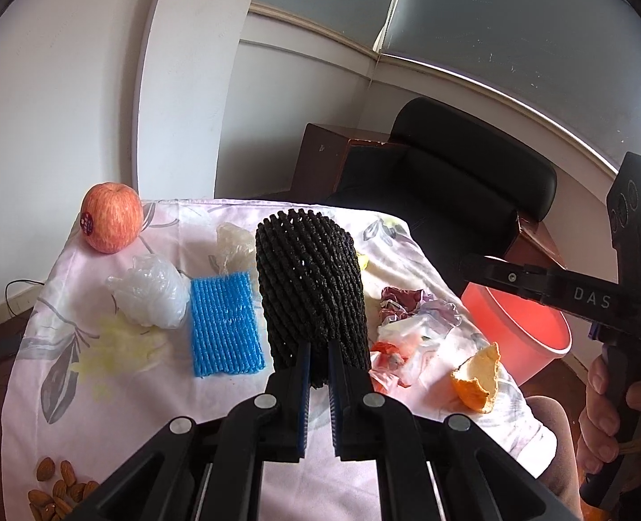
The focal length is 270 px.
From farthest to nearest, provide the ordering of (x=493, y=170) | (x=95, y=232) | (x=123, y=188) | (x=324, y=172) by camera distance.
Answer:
1. (x=493, y=170)
2. (x=324, y=172)
3. (x=123, y=188)
4. (x=95, y=232)

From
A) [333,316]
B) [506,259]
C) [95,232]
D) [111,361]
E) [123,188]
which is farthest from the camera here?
[506,259]

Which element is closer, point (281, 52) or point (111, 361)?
point (111, 361)

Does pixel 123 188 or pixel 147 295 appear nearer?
pixel 147 295

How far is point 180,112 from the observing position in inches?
24.39

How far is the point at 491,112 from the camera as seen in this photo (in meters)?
0.988

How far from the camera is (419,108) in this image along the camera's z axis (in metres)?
1.102

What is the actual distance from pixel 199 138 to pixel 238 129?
38.6 centimetres

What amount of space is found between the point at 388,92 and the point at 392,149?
2.130 feet

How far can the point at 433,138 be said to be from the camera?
1.084 metres

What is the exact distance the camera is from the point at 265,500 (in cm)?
12.1

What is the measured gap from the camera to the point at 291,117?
47.49 inches

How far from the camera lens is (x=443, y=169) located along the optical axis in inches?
41.64

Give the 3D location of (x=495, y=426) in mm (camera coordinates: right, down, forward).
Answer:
(175, 161, 195)

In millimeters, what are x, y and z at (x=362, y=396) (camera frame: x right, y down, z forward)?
(13, 42, 77)

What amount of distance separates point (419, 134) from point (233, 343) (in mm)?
1235

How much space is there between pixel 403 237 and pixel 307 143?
591 millimetres

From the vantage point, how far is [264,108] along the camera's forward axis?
107.2cm

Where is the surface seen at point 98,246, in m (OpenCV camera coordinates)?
(-0.245, -0.021, 0.231)

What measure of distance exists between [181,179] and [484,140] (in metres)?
1.204

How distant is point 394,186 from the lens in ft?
3.676

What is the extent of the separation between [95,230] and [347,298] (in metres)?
0.271

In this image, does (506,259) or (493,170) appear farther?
(493,170)
